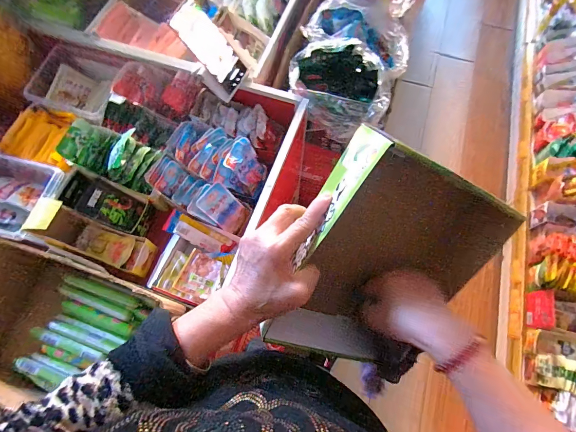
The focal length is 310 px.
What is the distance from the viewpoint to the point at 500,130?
1.65 m

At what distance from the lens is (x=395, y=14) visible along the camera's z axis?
920 millimetres

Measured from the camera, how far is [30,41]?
755mm

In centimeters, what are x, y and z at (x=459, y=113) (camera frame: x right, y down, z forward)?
(96.0, -57.0, 178.7)

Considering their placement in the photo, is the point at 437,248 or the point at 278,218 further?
the point at 437,248

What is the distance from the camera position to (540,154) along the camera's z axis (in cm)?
139.7

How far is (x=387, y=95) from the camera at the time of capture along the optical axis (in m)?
0.71

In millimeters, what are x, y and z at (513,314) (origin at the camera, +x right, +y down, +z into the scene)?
(865, 381, 1177)

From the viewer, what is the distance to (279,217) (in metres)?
0.31

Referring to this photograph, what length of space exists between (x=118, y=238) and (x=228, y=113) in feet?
1.22

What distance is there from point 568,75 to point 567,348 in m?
1.34

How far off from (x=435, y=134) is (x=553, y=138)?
503mm

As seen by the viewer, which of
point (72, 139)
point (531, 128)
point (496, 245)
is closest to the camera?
point (496, 245)

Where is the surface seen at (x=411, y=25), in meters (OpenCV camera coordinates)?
(0.522, -0.802, 1.369)

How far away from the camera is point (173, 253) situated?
2.132 ft

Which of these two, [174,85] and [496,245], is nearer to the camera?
[496,245]

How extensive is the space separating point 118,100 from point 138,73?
7.8 centimetres

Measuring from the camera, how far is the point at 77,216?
2.086 feet

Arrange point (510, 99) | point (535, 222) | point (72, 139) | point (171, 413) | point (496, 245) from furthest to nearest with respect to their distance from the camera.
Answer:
point (510, 99)
point (535, 222)
point (72, 139)
point (496, 245)
point (171, 413)

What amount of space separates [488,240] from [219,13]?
82.0 centimetres

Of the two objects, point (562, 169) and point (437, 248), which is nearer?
point (437, 248)

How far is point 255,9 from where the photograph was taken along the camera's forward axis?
2.672 feet

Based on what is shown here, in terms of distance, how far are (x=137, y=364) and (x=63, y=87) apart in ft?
2.75
